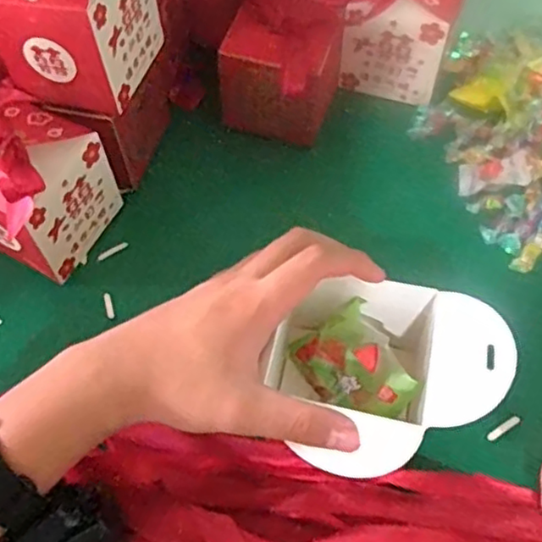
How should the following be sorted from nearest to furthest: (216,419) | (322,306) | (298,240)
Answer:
(216,419), (298,240), (322,306)

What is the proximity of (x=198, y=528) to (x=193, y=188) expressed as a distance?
0.24 meters

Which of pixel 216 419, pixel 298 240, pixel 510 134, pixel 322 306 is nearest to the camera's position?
pixel 216 419

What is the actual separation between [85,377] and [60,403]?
17 millimetres

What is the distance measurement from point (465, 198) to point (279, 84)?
6.62 inches

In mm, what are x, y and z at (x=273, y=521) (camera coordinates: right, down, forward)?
(1, 136, 367)

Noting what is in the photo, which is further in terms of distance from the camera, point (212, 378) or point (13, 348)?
point (13, 348)

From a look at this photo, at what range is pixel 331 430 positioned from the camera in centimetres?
32.6

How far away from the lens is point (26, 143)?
0.41m

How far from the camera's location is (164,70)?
0.50 meters

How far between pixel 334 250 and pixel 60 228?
19.7 cm

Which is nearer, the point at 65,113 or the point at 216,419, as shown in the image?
the point at 216,419

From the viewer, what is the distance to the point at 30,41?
0.39 meters

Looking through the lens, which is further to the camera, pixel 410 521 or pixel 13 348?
pixel 13 348

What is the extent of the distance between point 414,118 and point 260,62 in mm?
143

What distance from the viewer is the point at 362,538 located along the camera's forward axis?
14.24 inches

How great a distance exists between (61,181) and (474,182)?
31.0 cm

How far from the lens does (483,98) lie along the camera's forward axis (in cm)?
53.2

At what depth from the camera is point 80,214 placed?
0.45 metres

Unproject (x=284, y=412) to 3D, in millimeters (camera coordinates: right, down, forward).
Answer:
(6, 69, 324)

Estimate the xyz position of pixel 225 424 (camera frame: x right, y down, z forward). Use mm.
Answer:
(-23, 75, 325)

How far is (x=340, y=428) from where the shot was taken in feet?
1.07

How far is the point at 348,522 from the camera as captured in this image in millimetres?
367
